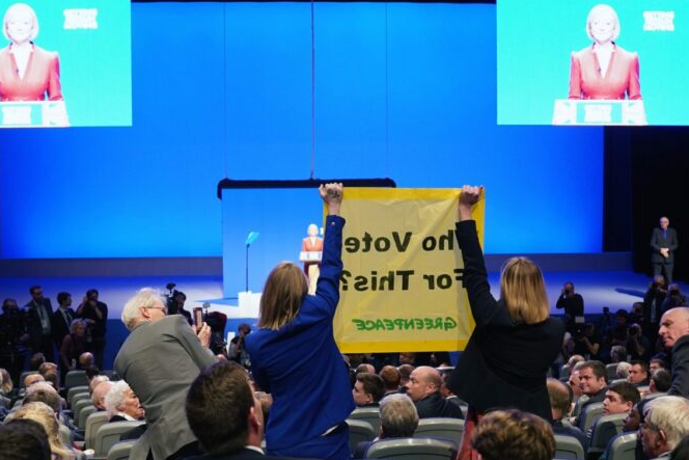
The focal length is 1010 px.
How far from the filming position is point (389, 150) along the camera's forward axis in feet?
61.5

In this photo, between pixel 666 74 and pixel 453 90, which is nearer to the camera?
pixel 666 74

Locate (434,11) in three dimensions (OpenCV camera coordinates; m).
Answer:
(1.64, -3.98, 18.59)

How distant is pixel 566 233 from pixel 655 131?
2.71 m

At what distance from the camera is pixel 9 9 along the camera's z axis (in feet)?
41.8

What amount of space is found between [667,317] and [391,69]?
1458cm

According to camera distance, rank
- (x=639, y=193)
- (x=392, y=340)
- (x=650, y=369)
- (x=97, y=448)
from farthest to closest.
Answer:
(x=639, y=193) → (x=650, y=369) → (x=97, y=448) → (x=392, y=340)

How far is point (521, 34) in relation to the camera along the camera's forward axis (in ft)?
44.2

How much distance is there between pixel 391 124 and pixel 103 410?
13.3 m

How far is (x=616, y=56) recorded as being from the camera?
44.0 feet

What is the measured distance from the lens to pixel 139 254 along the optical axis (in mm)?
19004

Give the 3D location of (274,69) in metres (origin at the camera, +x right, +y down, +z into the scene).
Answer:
(-1.27, -2.92, 18.44)

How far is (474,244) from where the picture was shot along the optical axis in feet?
12.1

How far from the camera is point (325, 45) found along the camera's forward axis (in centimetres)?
1846

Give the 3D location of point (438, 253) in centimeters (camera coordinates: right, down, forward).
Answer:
(36, 9, 393)

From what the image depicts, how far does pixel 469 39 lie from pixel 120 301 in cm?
810

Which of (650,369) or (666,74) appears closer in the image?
(650,369)

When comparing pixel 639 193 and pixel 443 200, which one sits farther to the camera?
pixel 639 193

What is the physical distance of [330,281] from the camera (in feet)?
11.7

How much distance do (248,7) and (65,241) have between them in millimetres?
5502

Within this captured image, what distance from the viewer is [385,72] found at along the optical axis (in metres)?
18.6

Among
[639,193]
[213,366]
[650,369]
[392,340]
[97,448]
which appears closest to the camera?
[213,366]

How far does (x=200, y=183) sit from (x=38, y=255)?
10.9 ft
